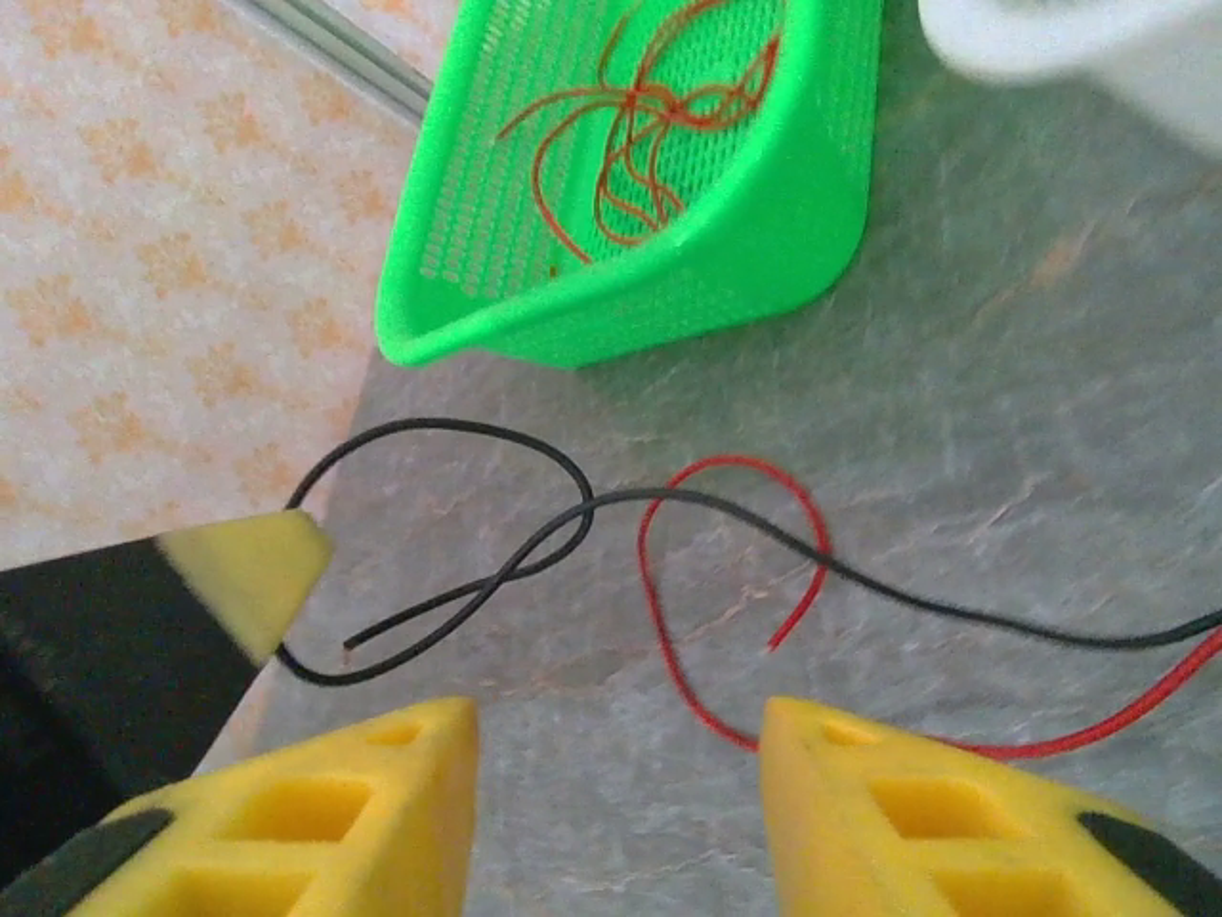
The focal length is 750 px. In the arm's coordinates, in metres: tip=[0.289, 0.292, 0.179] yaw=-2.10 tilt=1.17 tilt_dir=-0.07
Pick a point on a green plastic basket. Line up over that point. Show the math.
Green plastic basket: pixel (478, 276)
Going straight down, the gripper lands at: (1073, 801)
Gap right in the picture: about -0.209 m
Gap up in the picture: about 0.275 m
Picture right, in the arm's axes = (cos(yaw), sin(yaw)) = (cos(-2.10), sin(-2.10)) = (-0.505, -0.863)
Picture up, in the arm's axes = (-sin(yaw), cos(yaw)) = (0.863, -0.505)
Move = gap right * picture right + gap up * picture up = -0.209 * (-0.505, -0.863) + 0.275 * (0.863, -0.505) = (0.343, 0.041) m
Target = tip + move = (0.289, 0.292) + (0.343, 0.041) = (0.632, 0.333) m
Distance to move = sqrt(0.343^2 + 0.041^2) = 0.345 m
Lined up to begin with (within 0.02 m)? 0.345 >= 0.02, so no
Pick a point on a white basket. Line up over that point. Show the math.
White basket: pixel (1148, 48)
Going straight down, the gripper lands at: (1073, 801)
Gap right in the picture: about 0.079 m
Gap up in the picture: about 0.116 m
Picture right, in the arm's axes = (cos(yaw), sin(yaw)) = (cos(-2.10), sin(-2.10)) = (-0.505, -0.863)
Picture up, in the arm's axes = (-sin(yaw), cos(yaw)) = (0.863, -0.505)
Move = gap right * picture right + gap up * picture up = 0.079 * (-0.505, -0.863) + 0.116 * (0.863, -0.505) = (0.060, -0.127) m
Target = tip + move = (0.289, 0.292) + (0.060, -0.127) = (0.349, 0.165) m
Distance to move = sqrt(0.060^2 + (-0.127)^2) = 0.140 m
Lined up to begin with (within 0.02 m)? 0.140 >= 0.02, so no
